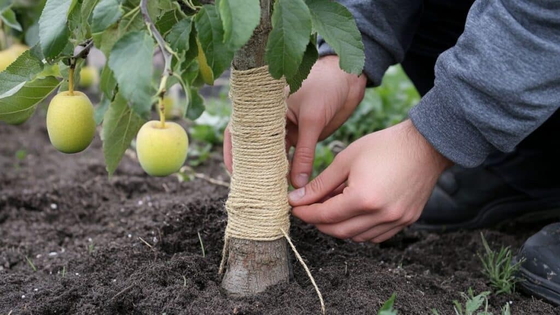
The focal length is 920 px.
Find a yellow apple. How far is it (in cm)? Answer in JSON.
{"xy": [70, 122], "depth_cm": 90.6}
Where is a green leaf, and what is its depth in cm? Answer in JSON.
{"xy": [118, 131], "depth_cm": 89.1}
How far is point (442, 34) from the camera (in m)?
1.34
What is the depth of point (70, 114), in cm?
90.6
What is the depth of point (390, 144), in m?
0.99
